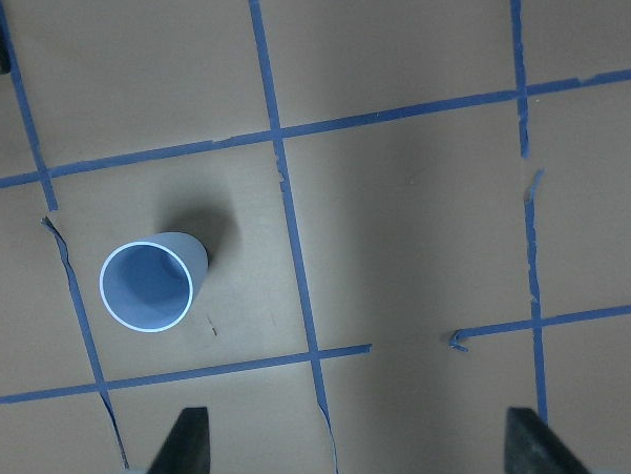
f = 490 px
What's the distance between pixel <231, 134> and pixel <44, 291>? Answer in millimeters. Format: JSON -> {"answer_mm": 261}
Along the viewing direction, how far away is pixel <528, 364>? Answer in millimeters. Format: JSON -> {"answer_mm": 524}
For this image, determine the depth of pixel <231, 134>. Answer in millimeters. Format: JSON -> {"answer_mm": 479}
